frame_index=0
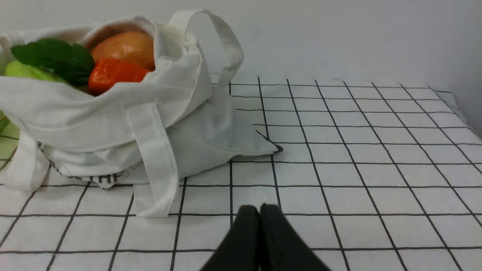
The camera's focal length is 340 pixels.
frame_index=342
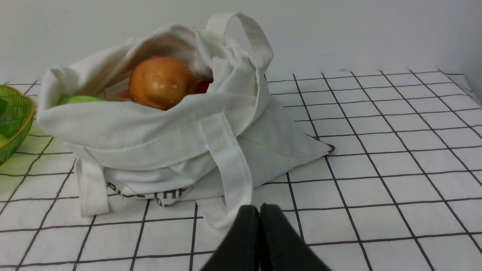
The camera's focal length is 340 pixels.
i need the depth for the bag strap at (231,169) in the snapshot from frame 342 11.1 in.
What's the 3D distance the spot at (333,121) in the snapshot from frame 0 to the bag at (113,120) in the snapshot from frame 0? 12.4 in.
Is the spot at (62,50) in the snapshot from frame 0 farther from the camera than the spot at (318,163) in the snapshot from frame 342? No.
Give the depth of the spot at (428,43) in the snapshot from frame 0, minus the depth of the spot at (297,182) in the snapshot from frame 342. 7.5 in.
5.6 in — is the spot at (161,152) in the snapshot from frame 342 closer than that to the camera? No.
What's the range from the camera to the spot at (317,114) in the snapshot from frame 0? 19.9 in.
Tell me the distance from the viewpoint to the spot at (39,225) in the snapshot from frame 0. 12.3 in.
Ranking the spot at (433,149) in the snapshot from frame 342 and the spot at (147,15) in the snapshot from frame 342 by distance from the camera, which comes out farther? The spot at (147,15) in the snapshot from frame 342.
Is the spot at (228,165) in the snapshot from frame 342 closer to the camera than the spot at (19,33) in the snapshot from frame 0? Yes.
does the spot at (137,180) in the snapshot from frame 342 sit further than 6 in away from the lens Yes.
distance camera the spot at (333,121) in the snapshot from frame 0 19.5 in.
